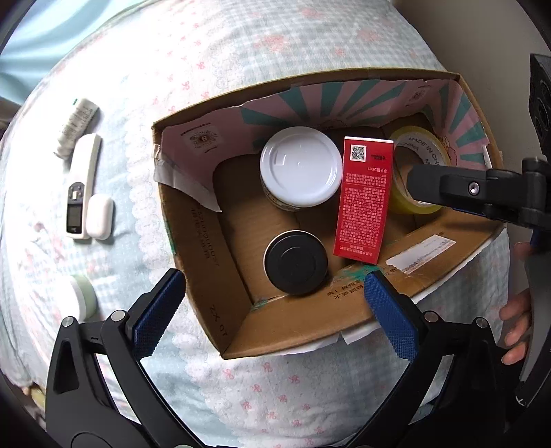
Question: What's the length of the vector from the red carton at <364, 200> to the white-lidded jar at <300, 165>? Give it in centimeters. Digits only.
Answer: 5.9

Question: Before I do anything, I need to know how wide the white-lidded jar at <300, 165> is. Give it in centimeters. Digits only.
Answer: 6.8

Question: The black-lidded jar at <295, 262>: how wide? Give it in centimeters. Digits only.
Answer: 5.3

Question: Does the floral bedcover at <241, 52> or the small white case at <100, 216> sit farther from the camera?
Answer: floral bedcover

Question: depth from camera for the black-lidded jar at <295, 262>
Give it in centimeters. Digits only.
Answer: 16.6

Question: Guess how far the open cardboard box at <276, 324> is from the lens. Give it in centimeters. Digits only.
Answer: 14.3

